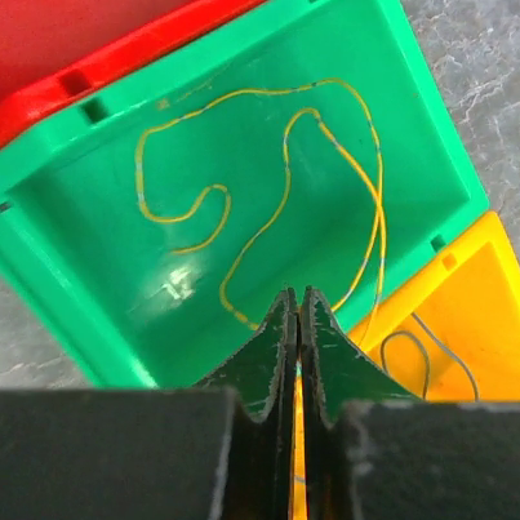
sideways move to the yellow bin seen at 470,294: Right: 8.8 centimeters
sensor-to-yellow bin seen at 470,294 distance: 26.5 centimeters
